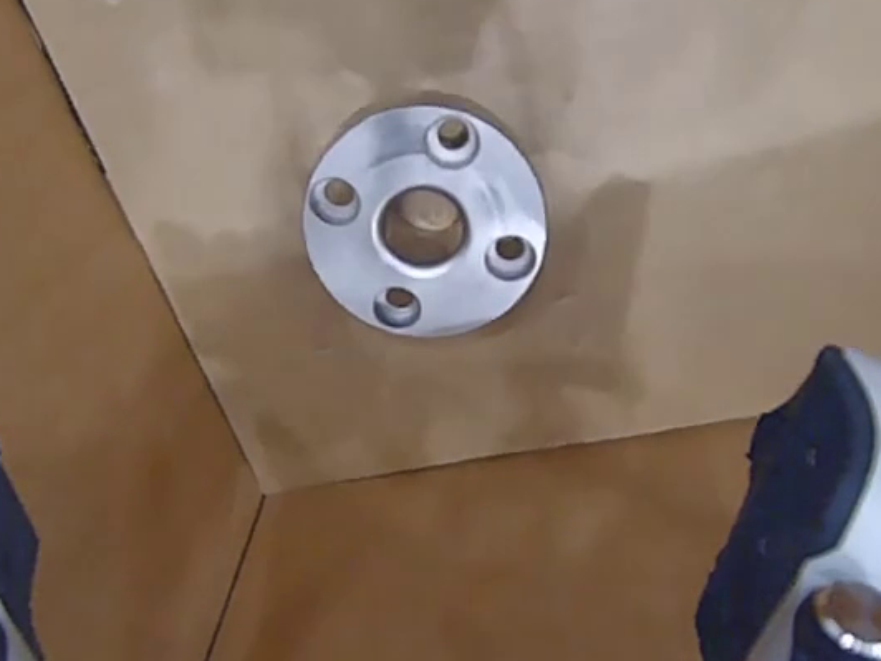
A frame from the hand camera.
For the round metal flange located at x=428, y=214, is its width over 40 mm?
yes

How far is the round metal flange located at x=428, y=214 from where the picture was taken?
about 185 mm

